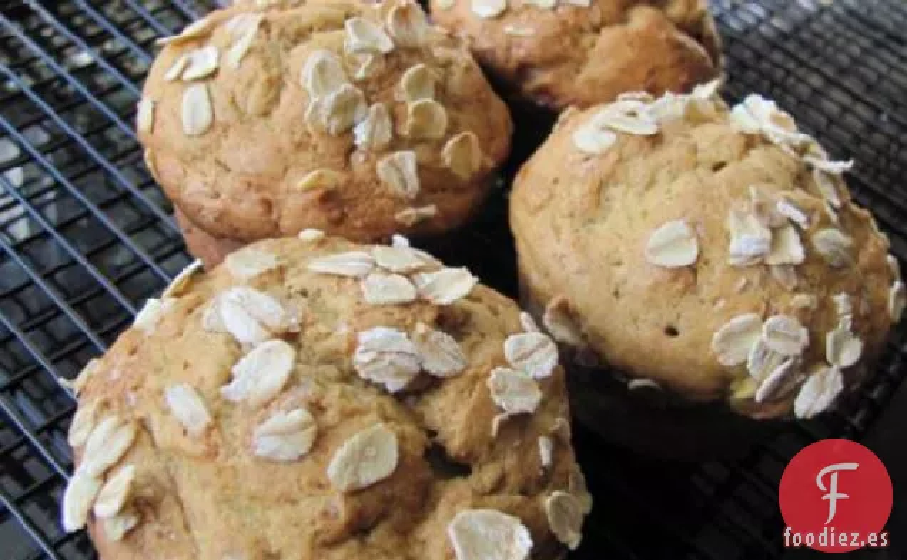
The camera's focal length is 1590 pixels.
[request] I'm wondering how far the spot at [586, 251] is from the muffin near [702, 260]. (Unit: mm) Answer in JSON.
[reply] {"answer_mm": 21}
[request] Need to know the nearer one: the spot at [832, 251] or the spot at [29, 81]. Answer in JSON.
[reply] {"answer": "spot at [832, 251]"}
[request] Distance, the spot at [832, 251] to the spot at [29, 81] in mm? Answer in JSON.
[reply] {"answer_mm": 197}
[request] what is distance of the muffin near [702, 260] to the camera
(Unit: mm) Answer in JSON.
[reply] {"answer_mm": 279}
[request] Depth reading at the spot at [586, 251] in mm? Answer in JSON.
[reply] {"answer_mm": 287}
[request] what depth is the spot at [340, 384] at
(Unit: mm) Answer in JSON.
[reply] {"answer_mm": 253}
